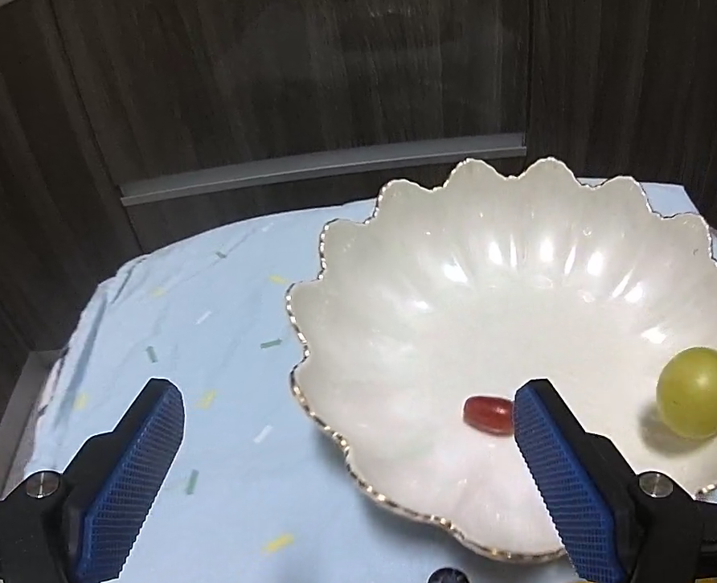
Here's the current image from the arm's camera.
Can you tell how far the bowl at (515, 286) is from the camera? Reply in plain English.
From the lens, the bowl at (515, 286) is about 347 mm away.

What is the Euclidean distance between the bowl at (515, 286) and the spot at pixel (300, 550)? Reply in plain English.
The vector from the bowl at (515, 286) to the spot at pixel (300, 550) has a length of 230 mm.

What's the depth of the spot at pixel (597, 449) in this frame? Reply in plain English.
The distance from the camera to the spot at pixel (597, 449) comes out to 84 mm.

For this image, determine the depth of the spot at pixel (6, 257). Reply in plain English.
The depth of the spot at pixel (6, 257) is 716 mm.

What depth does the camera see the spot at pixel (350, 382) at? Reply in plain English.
The camera is separated from the spot at pixel (350, 382) by 275 mm.

